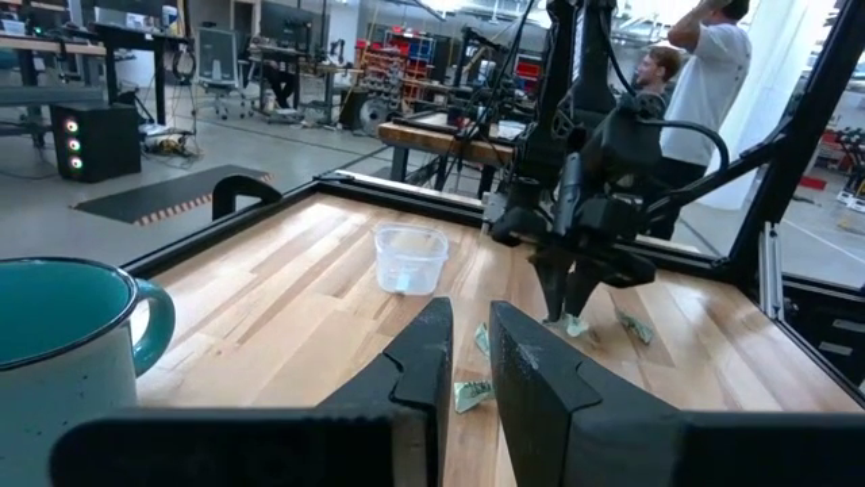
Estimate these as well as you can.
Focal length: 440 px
Which half of the frame is the better place to drop a tool that must not touch the teal mug, right or left?
=> right
To push the teal mug toward the gripper, which side of it should your hand go on, right or left, as seen from the camera?
=> left
